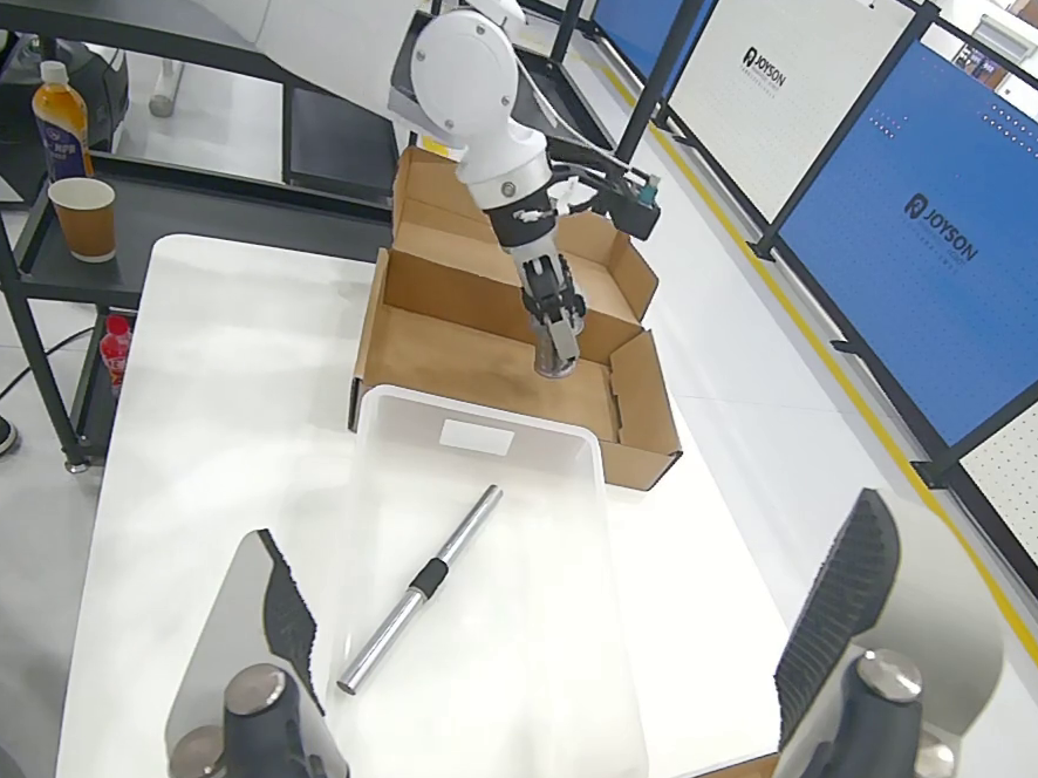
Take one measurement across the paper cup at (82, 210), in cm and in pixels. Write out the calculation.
Actual size ≈ 10.4 cm
Opposite edges: (82, 177), (82, 260)
Apparent size = 260 - 177 = 83 px
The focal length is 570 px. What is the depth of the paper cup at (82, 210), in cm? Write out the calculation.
Distance = focal length · actual size / apparent size = 570 · 10.4 / 83 = 71.4 cm
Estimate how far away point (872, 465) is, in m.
1.906
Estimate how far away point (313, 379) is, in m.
0.510
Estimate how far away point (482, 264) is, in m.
0.675
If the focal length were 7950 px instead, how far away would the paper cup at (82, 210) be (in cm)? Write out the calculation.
Distance = focal length · actual size / apparent size = 7950 · 10.4 / 83 = 996.1 cm
